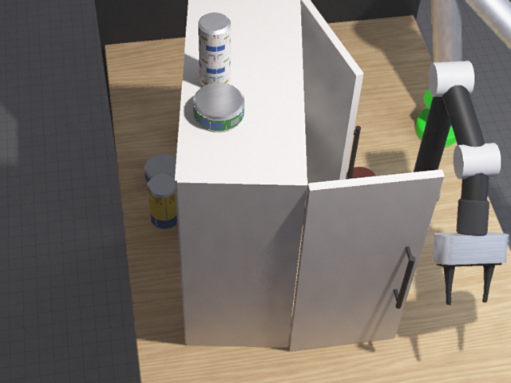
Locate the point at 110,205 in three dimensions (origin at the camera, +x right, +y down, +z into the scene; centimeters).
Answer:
(-49.5, 4.8, 314.3)

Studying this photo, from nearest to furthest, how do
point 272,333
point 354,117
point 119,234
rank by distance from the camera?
point 354,117
point 272,333
point 119,234

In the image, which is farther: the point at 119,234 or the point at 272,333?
the point at 119,234

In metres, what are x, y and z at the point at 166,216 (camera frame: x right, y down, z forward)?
(-0.193, 0.055, 1.997)

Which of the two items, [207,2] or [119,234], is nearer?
[207,2]

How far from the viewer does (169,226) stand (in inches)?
79.83

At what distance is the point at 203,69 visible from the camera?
1.532 m

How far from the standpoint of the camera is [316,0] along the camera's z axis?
2395 mm

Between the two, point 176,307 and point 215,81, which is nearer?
point 215,81

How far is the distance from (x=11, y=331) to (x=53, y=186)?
0.573 metres

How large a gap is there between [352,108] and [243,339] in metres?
0.519

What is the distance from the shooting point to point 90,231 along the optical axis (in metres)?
3.074

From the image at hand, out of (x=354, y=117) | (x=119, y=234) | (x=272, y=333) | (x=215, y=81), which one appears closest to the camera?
(x=215, y=81)

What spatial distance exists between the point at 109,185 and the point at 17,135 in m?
0.417

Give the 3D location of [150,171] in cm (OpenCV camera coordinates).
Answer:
(-23.9, -4.6, 209.2)

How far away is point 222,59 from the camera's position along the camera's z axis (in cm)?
150.9

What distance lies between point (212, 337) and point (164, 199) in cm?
31.6

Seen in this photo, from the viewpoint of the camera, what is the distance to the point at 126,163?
84.63 inches

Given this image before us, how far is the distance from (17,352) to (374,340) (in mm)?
1344

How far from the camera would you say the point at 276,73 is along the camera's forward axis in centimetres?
159.5

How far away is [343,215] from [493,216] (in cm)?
69.9

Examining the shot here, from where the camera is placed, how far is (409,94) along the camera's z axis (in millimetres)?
2313

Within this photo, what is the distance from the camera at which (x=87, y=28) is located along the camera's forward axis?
368.1cm
